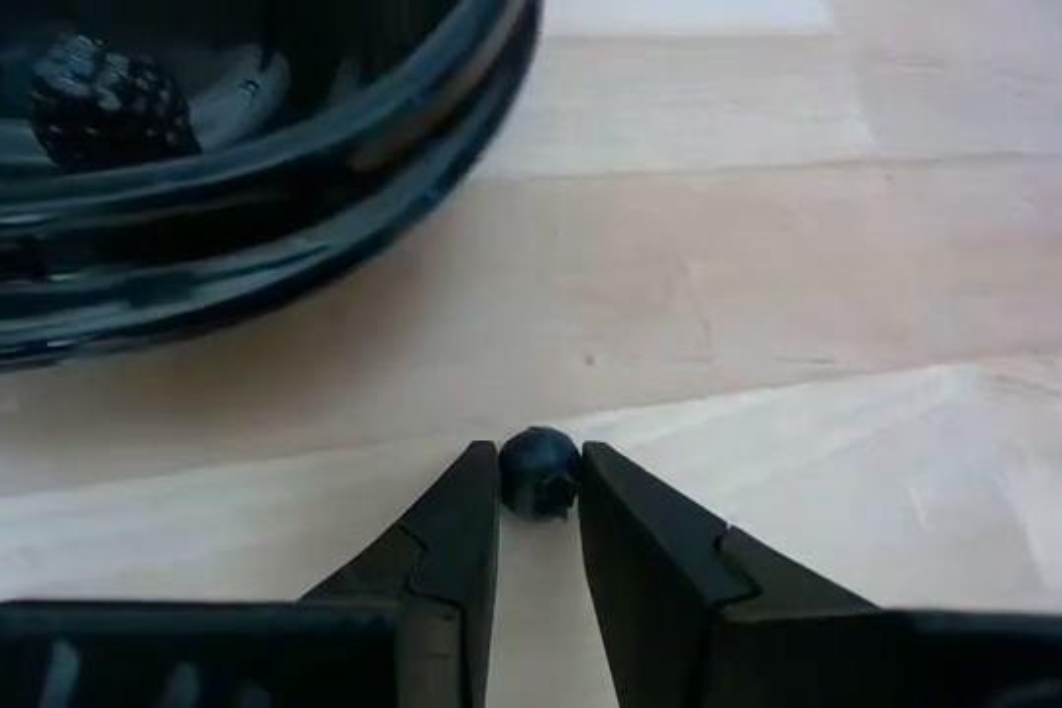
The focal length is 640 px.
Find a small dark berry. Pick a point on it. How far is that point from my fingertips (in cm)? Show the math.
Where the fingertips would meet: at (521, 472), depth ≈ 11.0 cm
Small dark berry: at (537, 472), depth ≈ 10.0 cm
Ahead = object depth - fingertip depth = 10.0 - 11.0 = -1.0 cm
Right of the fingertips ≈ 0.2 cm
Down from the fingertips ≈ -0.1 cm
Total distance = sqrt(ahead^2 + right^2 + down^2) = sqrt((-1.0)^2 + 0.2^2 + (-0.1)^2) = 1.0 cm
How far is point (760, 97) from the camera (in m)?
0.137
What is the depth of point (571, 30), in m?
0.131
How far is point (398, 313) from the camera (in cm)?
11.1
